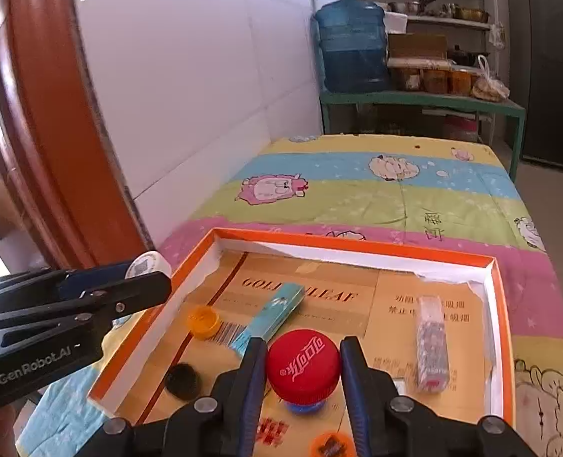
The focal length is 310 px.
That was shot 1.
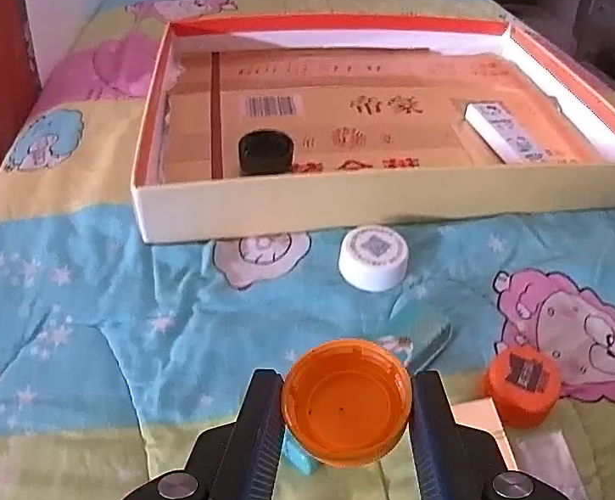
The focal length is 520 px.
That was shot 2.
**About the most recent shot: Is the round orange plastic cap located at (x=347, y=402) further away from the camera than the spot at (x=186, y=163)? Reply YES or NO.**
NO.

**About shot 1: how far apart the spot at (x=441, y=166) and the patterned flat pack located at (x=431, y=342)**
Around 38.7 cm.

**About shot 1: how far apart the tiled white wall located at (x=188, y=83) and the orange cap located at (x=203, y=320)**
Around 37.7 cm.

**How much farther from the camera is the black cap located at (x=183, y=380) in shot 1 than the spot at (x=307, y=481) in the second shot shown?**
4.9 cm.

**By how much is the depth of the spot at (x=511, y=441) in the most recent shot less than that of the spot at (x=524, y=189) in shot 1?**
116.1 cm.

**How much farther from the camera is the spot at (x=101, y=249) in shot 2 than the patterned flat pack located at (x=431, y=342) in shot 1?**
4.9 cm.

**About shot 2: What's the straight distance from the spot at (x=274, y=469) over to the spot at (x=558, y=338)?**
Around 15.4 cm.

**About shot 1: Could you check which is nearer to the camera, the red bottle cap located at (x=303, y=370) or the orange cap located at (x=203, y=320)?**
The red bottle cap.

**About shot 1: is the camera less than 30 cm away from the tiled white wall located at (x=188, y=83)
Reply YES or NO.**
NO.

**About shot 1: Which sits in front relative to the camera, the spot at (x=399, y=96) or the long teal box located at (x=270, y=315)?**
The long teal box located at (x=270, y=315).

